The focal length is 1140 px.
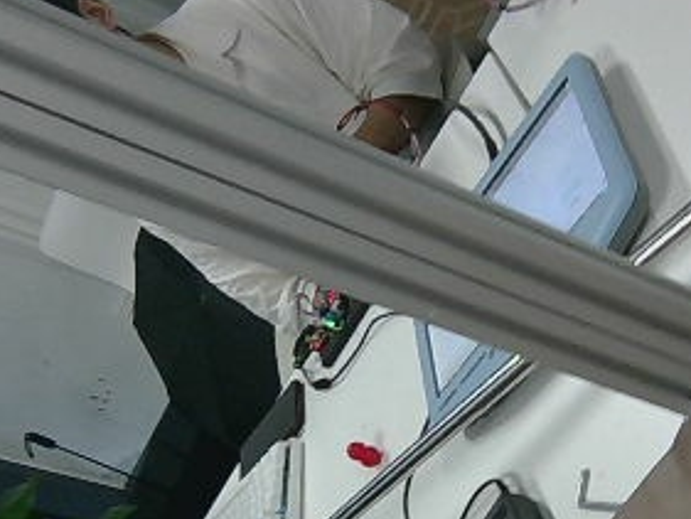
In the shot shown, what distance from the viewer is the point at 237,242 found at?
1.556 ft

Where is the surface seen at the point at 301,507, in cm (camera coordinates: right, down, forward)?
(-5.4, 30.1, 137.4)

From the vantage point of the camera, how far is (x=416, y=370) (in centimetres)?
116.3

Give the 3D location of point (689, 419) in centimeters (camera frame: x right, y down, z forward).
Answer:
(18.9, 8.7, 61.4)

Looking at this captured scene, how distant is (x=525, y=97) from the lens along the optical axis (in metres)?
1.08

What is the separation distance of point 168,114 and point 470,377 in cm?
63.0

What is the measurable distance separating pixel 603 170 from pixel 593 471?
23.1 centimetres

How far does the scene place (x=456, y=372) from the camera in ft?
3.45

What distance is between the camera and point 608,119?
0.89 metres

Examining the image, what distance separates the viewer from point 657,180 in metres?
0.87

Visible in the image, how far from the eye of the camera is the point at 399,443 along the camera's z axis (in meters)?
1.18

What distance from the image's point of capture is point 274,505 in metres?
1.35

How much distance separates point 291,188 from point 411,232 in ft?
0.18

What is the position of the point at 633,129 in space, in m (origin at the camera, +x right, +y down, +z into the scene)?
(0.227, -0.103, 0.908)

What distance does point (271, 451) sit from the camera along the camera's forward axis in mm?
1431
